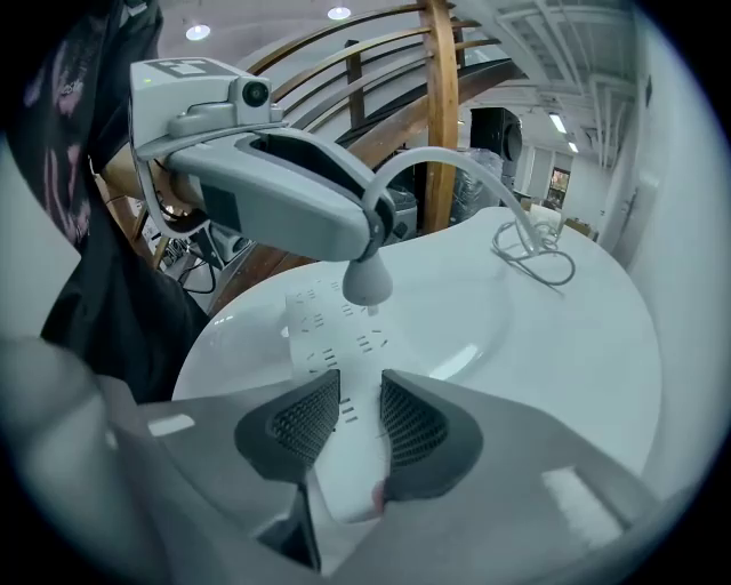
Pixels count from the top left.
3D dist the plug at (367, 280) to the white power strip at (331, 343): 6 centimeters.
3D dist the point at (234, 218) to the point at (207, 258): 9 centimeters.
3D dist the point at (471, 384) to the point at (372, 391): 9 centimeters.
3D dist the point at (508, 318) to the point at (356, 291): 19 centimeters.
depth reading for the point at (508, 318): 17 centimeters.
